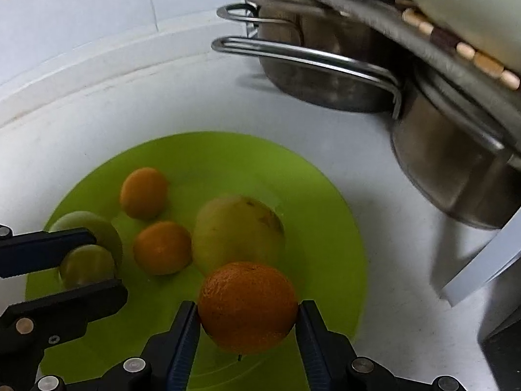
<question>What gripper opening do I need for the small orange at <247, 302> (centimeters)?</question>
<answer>roughly 3.8 centimeters</answer>
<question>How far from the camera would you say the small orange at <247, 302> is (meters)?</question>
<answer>0.107 meters, roughly.</answer>
